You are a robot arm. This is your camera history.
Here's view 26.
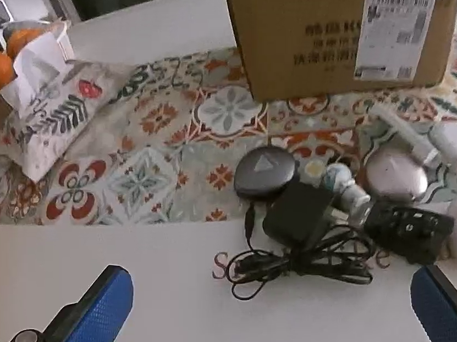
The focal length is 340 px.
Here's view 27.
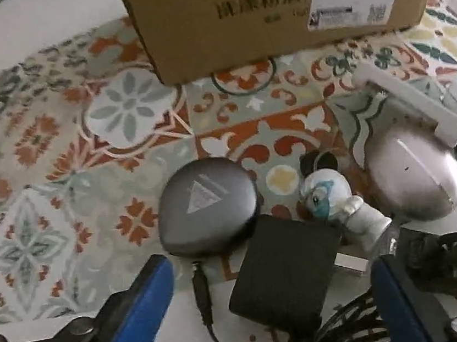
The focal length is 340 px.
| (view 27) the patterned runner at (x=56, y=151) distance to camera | 227 millimetres |
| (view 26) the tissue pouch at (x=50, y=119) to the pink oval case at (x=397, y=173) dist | 412 millimetres |
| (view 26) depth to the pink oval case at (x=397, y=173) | 273 millimetres |
